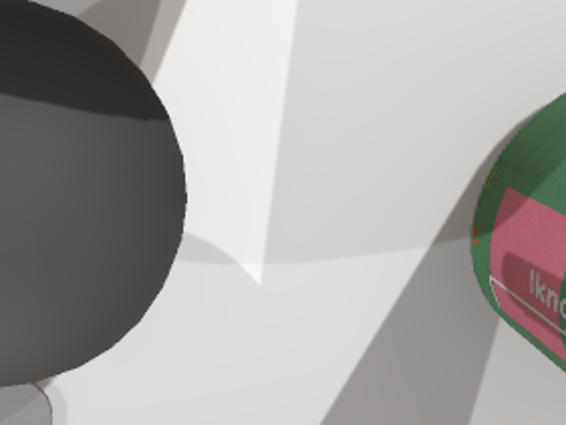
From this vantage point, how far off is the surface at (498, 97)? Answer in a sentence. From the lens, the surface at (498, 97) is about 17.6 centimetres away.
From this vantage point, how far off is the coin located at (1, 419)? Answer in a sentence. From the lens, the coin located at (1, 419) is about 16.9 centimetres away.
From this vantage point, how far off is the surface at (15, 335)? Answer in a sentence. From the lens, the surface at (15, 335) is about 10.0 centimetres away.
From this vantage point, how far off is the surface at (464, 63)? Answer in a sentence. From the lens, the surface at (464, 63) is about 17.2 centimetres away.
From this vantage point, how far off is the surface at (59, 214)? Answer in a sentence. From the lens, the surface at (59, 214) is about 9.7 centimetres away.
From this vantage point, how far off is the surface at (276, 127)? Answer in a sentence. From the lens, the surface at (276, 127) is about 16.6 centimetres away.
